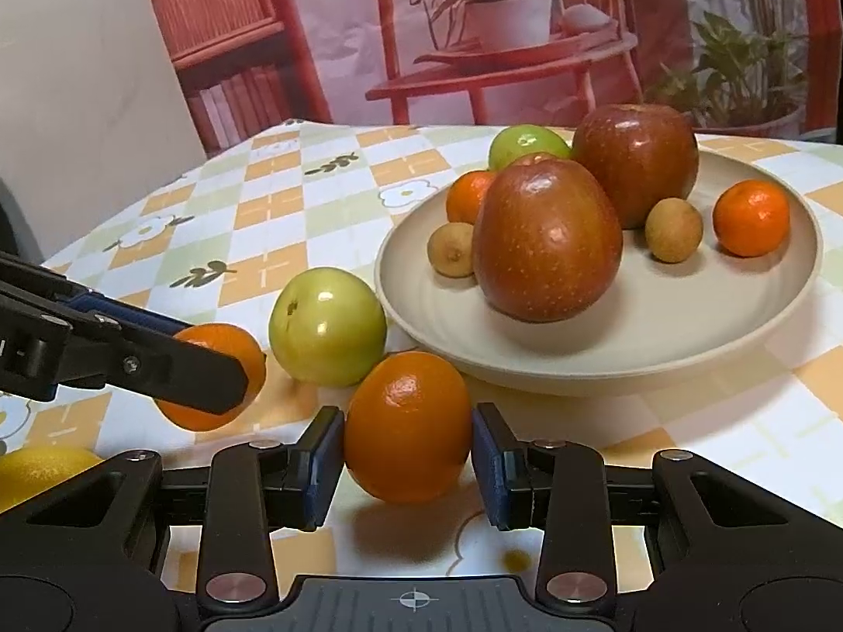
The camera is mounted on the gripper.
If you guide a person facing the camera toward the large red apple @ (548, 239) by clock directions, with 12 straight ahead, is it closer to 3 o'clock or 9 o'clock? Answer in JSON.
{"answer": "9 o'clock"}
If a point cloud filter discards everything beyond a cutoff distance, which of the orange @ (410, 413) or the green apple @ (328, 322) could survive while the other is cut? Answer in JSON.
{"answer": "the orange"}
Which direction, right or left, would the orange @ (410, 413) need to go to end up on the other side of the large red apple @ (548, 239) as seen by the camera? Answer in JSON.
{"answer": "right"}
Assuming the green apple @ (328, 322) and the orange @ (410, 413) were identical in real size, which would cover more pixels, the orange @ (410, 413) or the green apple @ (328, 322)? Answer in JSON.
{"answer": "the orange"}
